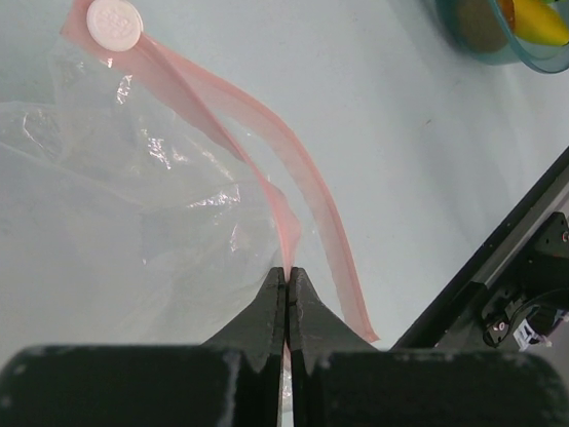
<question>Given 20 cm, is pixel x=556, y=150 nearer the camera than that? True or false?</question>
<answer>false</answer>
